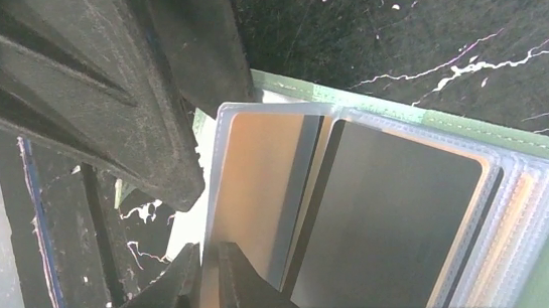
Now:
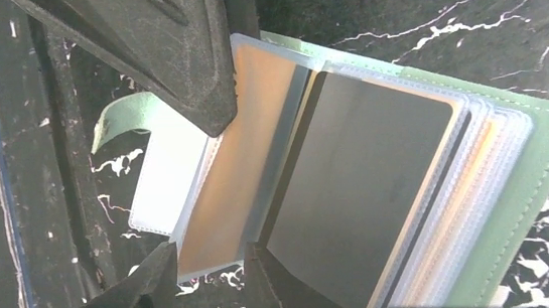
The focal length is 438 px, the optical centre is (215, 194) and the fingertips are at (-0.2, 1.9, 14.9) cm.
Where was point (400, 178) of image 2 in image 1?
[427, 238]
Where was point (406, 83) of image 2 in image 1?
[429, 135]
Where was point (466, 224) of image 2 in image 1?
[503, 286]
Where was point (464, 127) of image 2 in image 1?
[496, 185]
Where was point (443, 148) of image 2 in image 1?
[474, 208]
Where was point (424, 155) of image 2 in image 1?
[451, 214]
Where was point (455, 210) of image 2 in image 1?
[489, 270]
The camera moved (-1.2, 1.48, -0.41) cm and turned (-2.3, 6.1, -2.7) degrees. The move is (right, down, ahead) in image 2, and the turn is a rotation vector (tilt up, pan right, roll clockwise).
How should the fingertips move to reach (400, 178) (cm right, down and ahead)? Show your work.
Match in image 1: (427, 238)
Lens distortion: small
Corrected for the turn = (427, 238) rotated by (2.3, -6.1, 2.7) degrees = (370, 227)
Parallax in y = 227 - 178 = 49 px
Pixels from centre = 227 - 194 = 33 px
Depth = (focal length * move down - pixels from centre * move ahead) / parallax = (438 * 1.48 - 33 * (-0.41)) / 49 = (648.24 - (-13.53)) / 49 = 661.77 / 49 = 13.5 cm
Right of the camera = (x - centre x) * depth / focal length = (400 - 215) * 13.5 / 438 = 5.7 cm
Down from the camera = (y - centre y) * depth / focal length = (178 - 194) * 13.5 / 438 = -0.5 cm
From the fingertips = (right, down, depth) - fingertips = (5.7, -0.5, 13.5) - (-0.2, 1.9, 14.9) = (5.9, -2.4, -1.4) cm
Would closing now pinch that exact spot? no
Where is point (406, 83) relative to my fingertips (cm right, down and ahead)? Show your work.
Match in image 1: (429, 135)
Lens distortion: small
Corrected for the turn = (429, 135) rotated by (2.3, -6.1, 2.7) degrees = (378, 129)
Parallax in y = 129 - 83 = 46 px
Pixels from centre = 129 - 194 = -65 px
Depth = (focal length * move down - pixels from centre * move ahead) / parallax = (438 * 1.48 - (-65) * (-0.41)) / 46 = (648.24 - 26.65) / 46 = 621.59 / 46 = 13.5 cm
Right of the camera = (x - centre x) * depth / focal length = (406 - 215) * 13.5 / 438 = 5.9 cm
Down from the camera = (y - centre y) * depth / focal length = (83 - 194) * 13.5 / 438 = -3.4 cm
From the fingertips = (right, down, depth) - fingertips = (5.9, -3.4, 13.5) - (-0.2, 1.9, 14.9) = (6.1, -5.3, -1.4) cm
Would closing now pinch that exact spot? no
